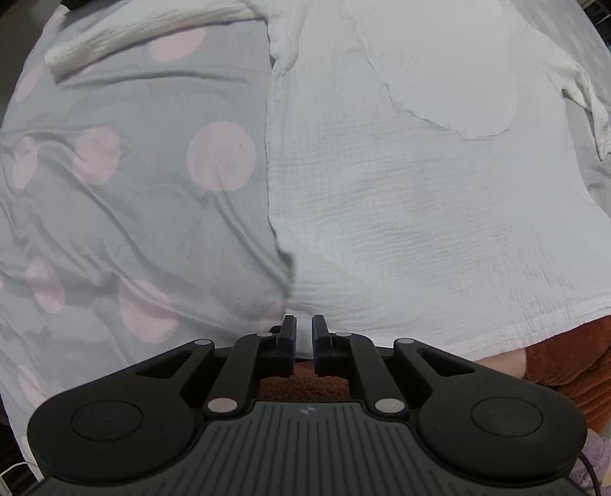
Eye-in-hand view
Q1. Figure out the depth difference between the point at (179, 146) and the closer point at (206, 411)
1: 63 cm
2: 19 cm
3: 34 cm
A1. 2: 19 cm

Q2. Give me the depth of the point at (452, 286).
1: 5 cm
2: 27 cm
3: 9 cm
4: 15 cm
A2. 2: 27 cm

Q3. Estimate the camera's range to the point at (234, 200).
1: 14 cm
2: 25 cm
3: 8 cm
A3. 2: 25 cm

